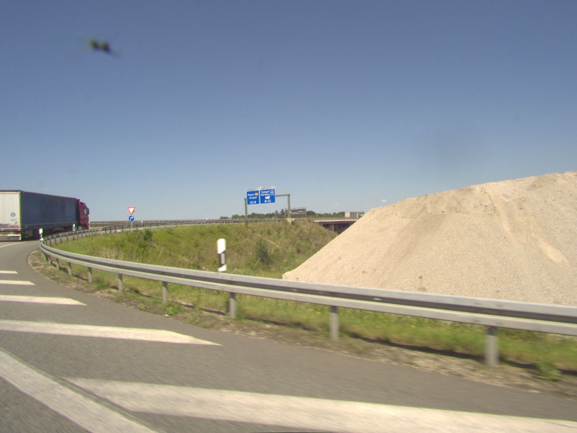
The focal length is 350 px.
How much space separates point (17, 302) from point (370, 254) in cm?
2649

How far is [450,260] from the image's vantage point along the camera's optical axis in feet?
82.0

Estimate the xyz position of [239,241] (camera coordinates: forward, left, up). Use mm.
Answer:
(66347, 9029, -4464)

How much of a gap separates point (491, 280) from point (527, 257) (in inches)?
130

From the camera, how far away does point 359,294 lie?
26.6m

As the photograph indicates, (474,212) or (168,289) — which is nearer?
(168,289)

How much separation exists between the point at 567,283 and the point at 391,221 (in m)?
14.5

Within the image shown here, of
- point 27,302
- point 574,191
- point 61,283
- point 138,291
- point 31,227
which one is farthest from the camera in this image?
point 31,227

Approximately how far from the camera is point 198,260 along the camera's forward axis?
1679 inches

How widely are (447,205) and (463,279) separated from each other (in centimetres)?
931

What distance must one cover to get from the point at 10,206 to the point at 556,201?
42.9m

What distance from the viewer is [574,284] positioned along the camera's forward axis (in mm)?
20923

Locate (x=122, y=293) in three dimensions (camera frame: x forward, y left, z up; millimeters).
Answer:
(8302, 3886, -1734)

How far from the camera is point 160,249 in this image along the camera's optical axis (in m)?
41.6

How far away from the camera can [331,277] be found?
31.1 m

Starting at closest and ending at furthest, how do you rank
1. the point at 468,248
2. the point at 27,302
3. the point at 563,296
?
the point at 27,302
the point at 563,296
the point at 468,248

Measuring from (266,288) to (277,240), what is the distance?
43607 mm

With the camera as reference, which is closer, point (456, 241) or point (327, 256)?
point (456, 241)

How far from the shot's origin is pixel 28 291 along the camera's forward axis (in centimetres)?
863

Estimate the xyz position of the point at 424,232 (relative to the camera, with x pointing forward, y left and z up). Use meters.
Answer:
(28.89, -11.19, -1.24)

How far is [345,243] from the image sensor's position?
36.3 meters

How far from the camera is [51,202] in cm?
3478

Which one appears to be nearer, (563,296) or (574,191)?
(563,296)
